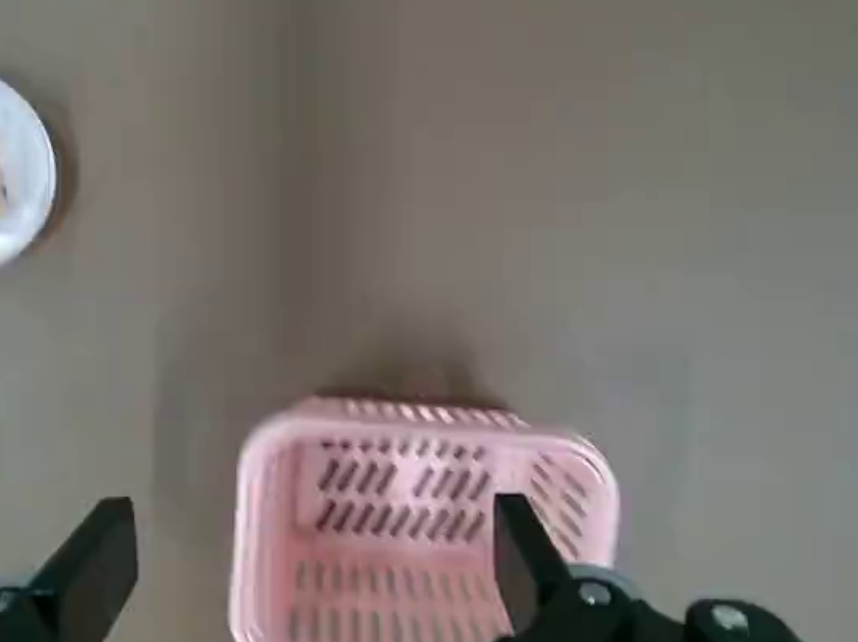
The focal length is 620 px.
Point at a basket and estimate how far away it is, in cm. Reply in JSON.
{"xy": [363, 519], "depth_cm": 60.0}
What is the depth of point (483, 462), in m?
0.59
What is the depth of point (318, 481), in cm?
59.6
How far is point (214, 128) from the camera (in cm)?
57.0
